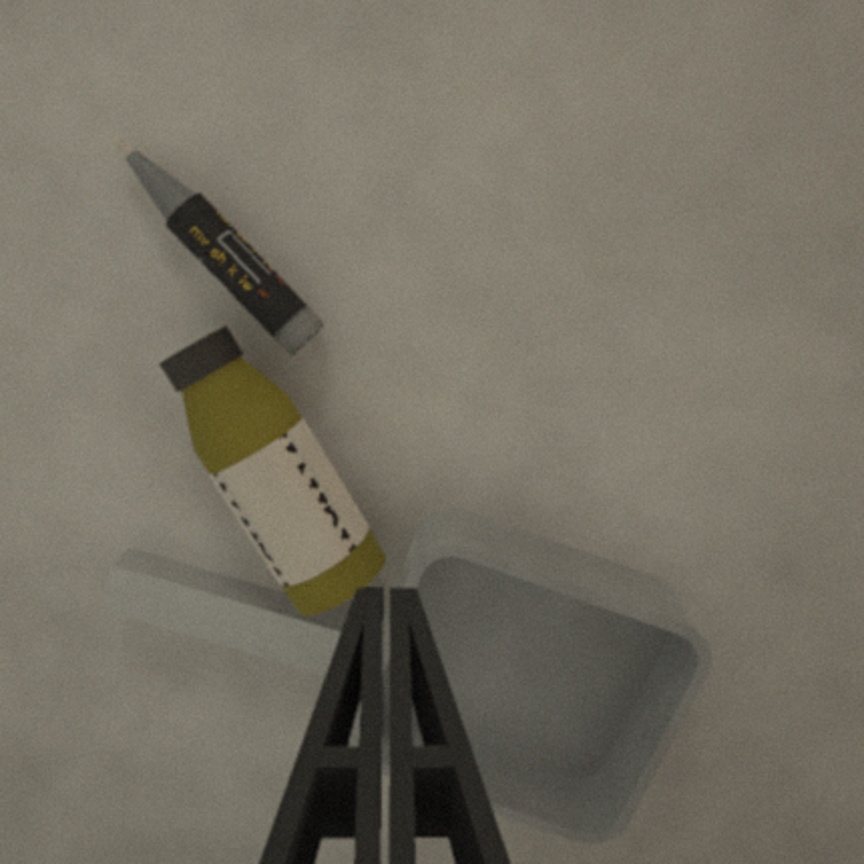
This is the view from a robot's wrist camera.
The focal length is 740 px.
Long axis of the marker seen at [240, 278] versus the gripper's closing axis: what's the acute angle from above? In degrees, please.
46 deg

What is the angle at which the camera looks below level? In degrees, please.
73 deg

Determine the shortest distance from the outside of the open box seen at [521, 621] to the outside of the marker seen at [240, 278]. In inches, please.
3.6 inches

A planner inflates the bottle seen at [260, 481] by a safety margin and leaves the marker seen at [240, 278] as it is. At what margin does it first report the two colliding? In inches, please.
0.4 inches

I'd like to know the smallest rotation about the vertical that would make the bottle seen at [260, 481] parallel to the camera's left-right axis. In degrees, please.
61 deg

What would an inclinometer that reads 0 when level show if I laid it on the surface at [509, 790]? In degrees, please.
90 deg

